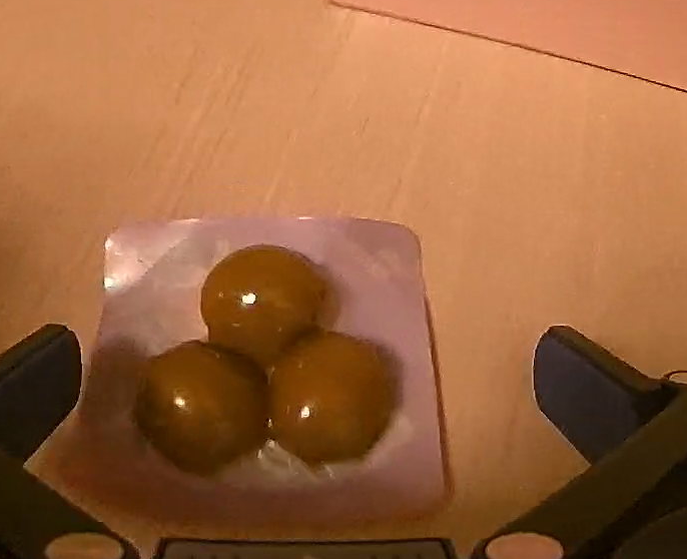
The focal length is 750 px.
The surface at (x=181, y=188) — depth in centimetres? Roughly is fine. Tell me briefly.
Answer: Looks like 20 cm.
The surface at (x=546, y=214) — depth in centimetres? Roughly is fine. Tell me briefly.
Answer: Looks like 20 cm.
The surface at (x=563, y=237) — depth in centimetres? Roughly is fine. Tell me briefly.
Answer: Looks like 20 cm.
